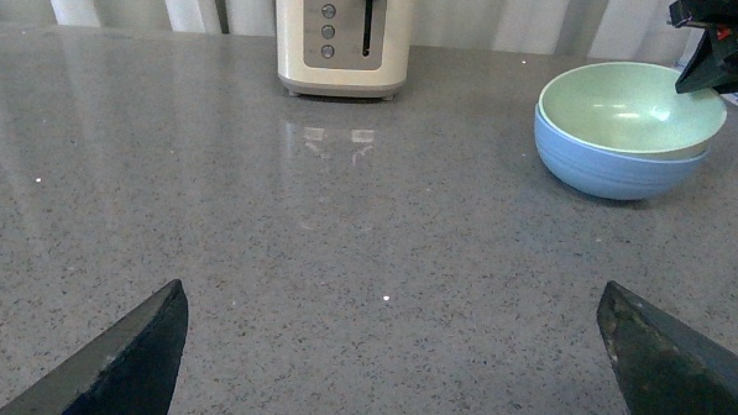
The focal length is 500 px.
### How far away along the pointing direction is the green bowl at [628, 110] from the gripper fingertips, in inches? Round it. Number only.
14

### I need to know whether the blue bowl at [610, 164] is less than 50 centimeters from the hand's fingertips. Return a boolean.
true

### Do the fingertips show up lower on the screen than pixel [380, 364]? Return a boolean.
false

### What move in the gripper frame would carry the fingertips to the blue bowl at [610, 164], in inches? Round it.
right 8, down 4, forward 10

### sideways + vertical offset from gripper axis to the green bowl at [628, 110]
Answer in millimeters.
right 258, down 90

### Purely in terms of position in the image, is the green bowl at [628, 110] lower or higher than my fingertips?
higher

